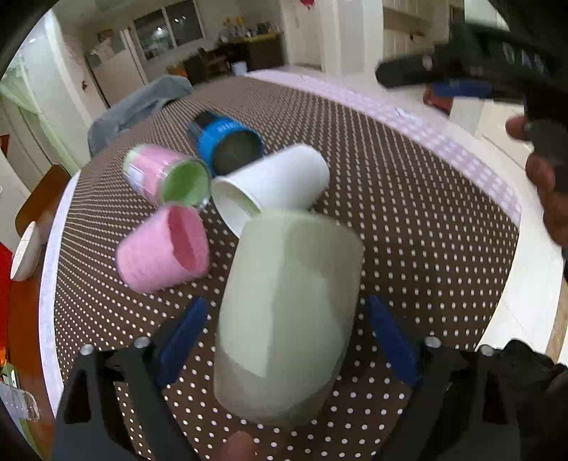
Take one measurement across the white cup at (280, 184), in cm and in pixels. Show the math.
True size ≈ 10.1 cm
Edges: (218, 210), (327, 166)
Size in pixels = sqrt((327 - 218)^2 + (210 - 166)^2) = 118 px
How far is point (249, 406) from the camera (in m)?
0.07
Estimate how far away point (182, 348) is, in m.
0.08
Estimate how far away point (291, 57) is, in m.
2.94
